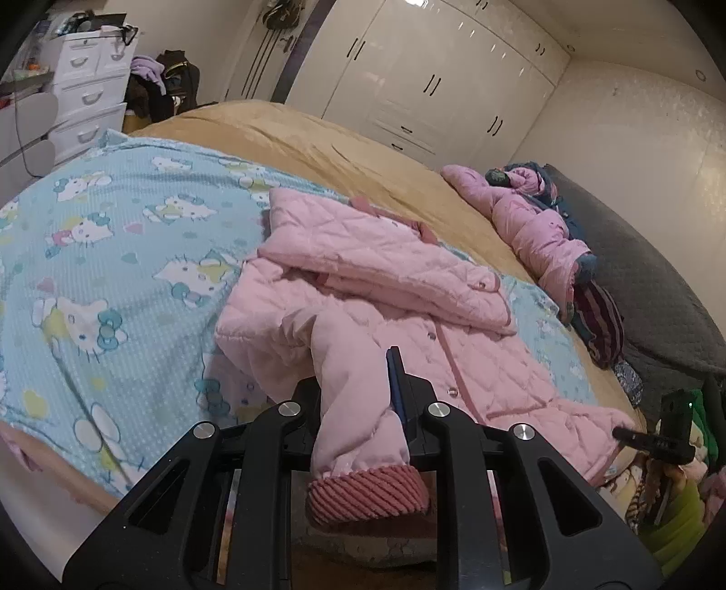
How far does pixel (432, 465) lie from the point of view of this shot in inches?
2.6 inches.
How far does pixel (490, 298) lie from the point of view of this shot in inches?
18.8 inches.
How far does pixel (230, 86) lie from the point of view of this shot in inches?
92.4 inches.
How far does pixel (419, 346) lie from the point of view of this shot in inches?
14.5 inches.
How far does pixel (542, 94) lie from the point of view of this shot in inches?
79.6 inches.
How far does pixel (183, 197) lie from the point of view of this shot in inches?
15.5 inches.
